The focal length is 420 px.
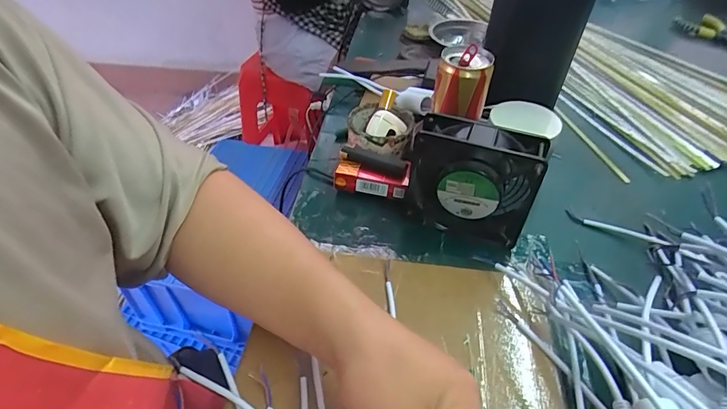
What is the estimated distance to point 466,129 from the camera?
0.405 metres

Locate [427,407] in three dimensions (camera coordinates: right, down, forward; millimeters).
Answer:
(35, 112, 234)

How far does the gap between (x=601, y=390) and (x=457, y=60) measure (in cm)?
32.3

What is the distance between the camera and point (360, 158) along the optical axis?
0.492 meters

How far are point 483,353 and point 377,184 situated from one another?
8.06 inches

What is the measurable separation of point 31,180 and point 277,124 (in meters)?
1.511

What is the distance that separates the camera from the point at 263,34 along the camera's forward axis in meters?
1.174

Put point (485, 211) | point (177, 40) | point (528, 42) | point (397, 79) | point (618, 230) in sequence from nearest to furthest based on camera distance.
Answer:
point (485, 211), point (618, 230), point (528, 42), point (397, 79), point (177, 40)

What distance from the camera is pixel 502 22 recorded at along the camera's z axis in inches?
22.10

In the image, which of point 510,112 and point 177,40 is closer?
point 510,112

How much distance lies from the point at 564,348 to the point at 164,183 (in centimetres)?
35.4

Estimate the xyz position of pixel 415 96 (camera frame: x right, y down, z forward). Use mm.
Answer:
(68, -141, 553)

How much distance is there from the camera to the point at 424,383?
239mm

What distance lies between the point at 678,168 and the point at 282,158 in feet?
2.499

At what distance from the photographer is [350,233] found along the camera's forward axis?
459mm

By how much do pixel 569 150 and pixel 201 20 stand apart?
3.947ft

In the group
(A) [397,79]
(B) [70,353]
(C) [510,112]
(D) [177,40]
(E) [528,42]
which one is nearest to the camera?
(B) [70,353]

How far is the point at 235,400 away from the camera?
31.7cm

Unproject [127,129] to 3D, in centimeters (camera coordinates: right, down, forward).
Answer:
(-16.2, -5.1, 29.1)

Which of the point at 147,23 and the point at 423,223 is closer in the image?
the point at 423,223

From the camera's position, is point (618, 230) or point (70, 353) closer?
point (70, 353)

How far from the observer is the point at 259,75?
50.00 inches

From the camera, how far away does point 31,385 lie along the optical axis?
0.193 m
